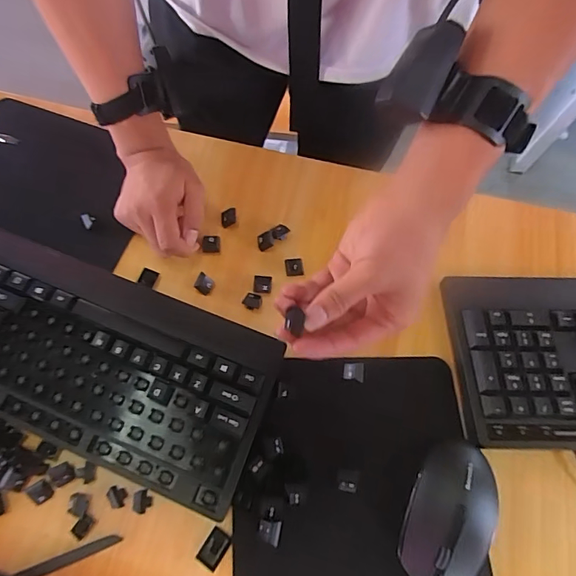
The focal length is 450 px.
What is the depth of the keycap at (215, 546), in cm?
35.6
